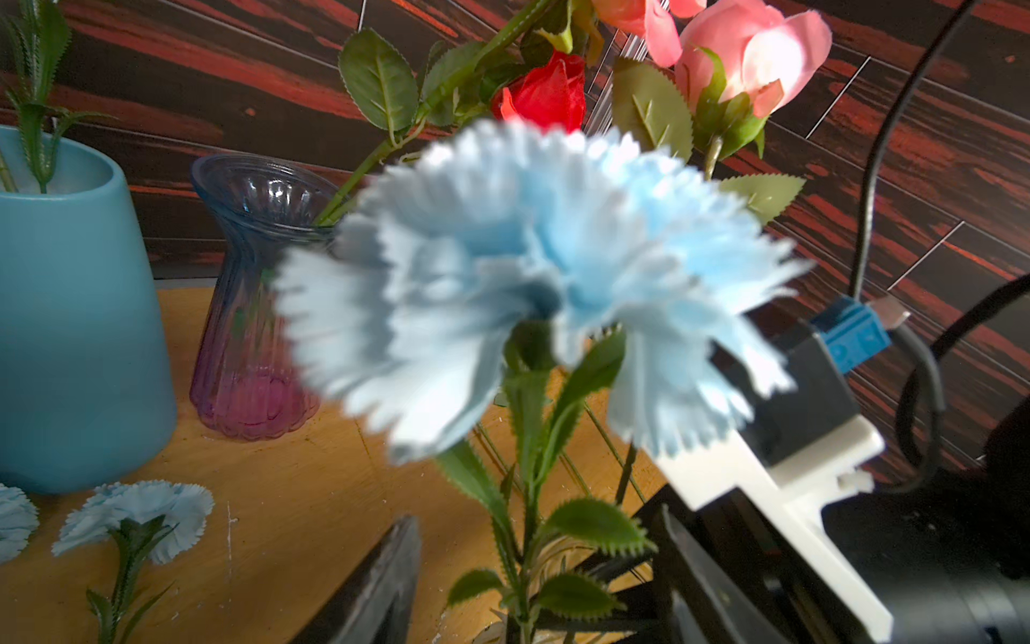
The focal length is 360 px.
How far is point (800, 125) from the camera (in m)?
0.570
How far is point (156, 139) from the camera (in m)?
0.342
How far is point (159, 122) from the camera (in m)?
0.336
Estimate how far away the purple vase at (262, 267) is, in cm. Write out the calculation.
True span ≈ 22.5 cm
Edge pixels: (262, 438), (263, 158)
Apparent span = √((263 − 262)² + (438 − 158)²) = 280 px
Distance = focal length × true span / apparent span = 360 × 22.5 / 280 = 28.9 cm
